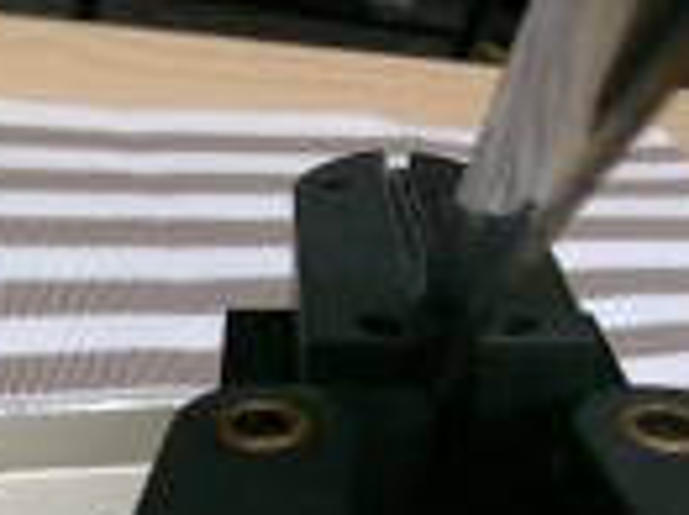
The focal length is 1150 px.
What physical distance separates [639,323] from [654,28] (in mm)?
325

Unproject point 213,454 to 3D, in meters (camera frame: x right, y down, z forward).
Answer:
(-0.008, 0.013, 0.073)

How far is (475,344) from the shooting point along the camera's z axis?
0.276 feet

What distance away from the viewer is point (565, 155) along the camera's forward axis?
6.9 cm

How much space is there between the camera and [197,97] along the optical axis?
382 mm

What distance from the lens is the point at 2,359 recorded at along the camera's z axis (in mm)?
277

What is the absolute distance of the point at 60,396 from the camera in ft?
0.904

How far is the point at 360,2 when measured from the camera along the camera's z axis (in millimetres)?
1522

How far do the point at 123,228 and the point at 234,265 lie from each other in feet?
0.107

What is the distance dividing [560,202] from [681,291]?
0.331 meters

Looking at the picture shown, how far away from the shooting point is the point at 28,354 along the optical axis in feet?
0.919

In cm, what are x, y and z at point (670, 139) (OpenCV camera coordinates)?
(13.1, -4.7, 46.0)

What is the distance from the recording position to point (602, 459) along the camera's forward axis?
0.240 feet

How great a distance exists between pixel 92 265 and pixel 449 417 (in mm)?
229

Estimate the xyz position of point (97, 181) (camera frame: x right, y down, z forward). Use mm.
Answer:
(-71, -22, 329)

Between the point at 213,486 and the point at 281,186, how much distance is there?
0.946ft

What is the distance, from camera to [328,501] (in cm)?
6.8

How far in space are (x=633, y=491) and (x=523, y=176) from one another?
21 mm
